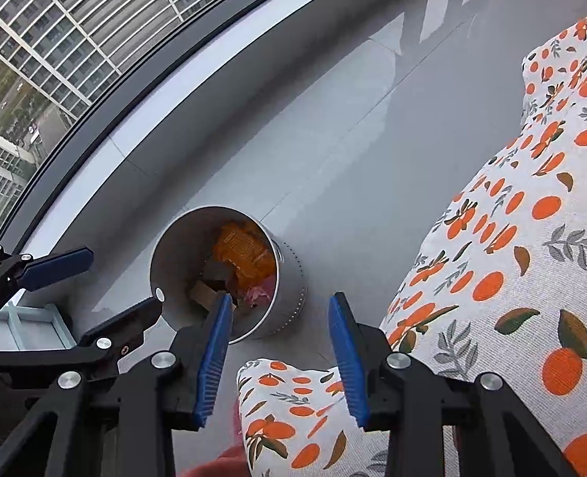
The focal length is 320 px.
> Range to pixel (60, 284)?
73.7 cm
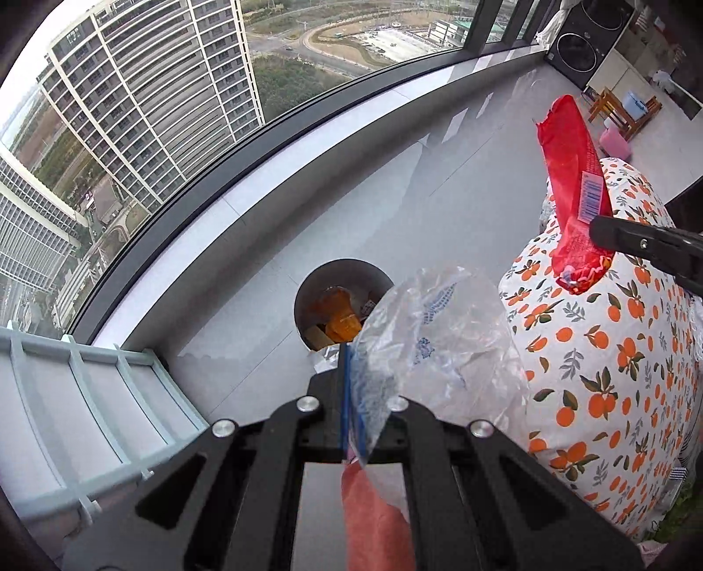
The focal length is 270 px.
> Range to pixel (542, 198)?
99.6 cm
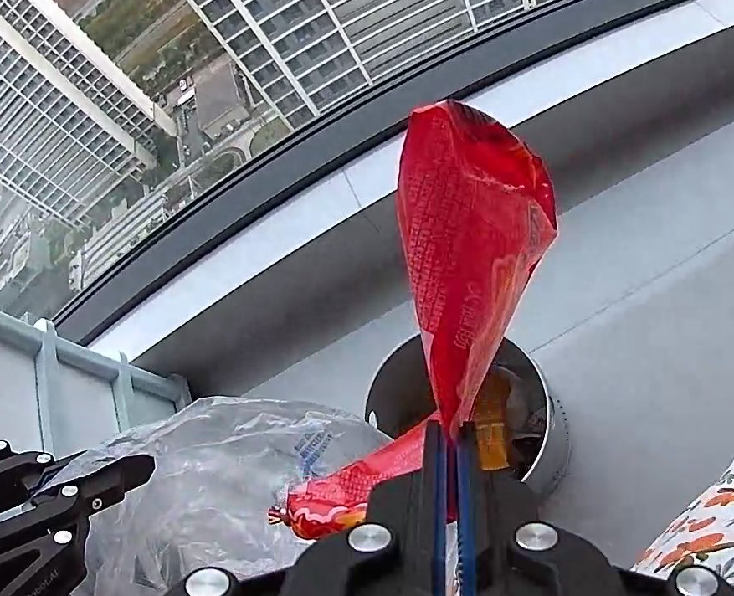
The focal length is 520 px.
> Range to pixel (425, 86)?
85.0 cm
